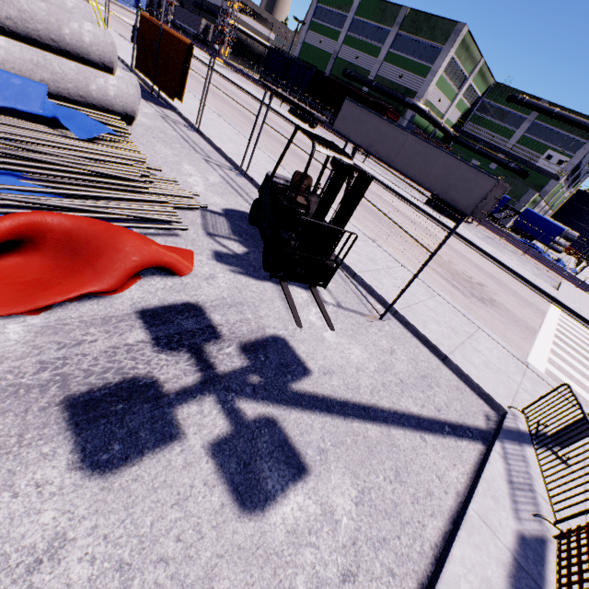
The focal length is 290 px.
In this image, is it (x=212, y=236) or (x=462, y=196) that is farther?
(x=462, y=196)

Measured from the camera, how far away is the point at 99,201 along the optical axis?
14.6 feet

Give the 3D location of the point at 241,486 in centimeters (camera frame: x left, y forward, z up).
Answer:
(46, 255, -166)

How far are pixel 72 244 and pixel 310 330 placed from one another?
327cm

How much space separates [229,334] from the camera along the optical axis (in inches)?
150

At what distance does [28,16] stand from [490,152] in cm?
5265

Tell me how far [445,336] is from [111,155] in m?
7.62

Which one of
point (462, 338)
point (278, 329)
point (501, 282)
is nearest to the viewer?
point (278, 329)

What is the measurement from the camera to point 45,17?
6.27 meters

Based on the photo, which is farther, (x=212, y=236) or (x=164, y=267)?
(x=212, y=236)

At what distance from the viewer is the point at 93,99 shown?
7.08 m

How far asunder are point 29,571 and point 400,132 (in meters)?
27.7

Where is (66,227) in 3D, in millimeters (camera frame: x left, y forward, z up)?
(2595, 3355, 760)

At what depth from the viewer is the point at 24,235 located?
3.10 m

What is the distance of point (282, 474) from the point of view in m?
2.77

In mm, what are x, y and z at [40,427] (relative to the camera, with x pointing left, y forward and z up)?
(1954, 2262, -1021)

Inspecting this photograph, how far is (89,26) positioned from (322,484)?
34.1 feet

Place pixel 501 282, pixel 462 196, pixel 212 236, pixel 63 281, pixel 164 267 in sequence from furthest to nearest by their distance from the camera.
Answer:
pixel 462 196, pixel 501 282, pixel 212 236, pixel 164 267, pixel 63 281

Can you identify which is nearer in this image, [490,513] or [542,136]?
[490,513]

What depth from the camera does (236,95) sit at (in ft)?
81.4

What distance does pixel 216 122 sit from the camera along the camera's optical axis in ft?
40.2

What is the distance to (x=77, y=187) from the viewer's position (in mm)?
4551

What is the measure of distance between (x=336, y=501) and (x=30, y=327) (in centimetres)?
335
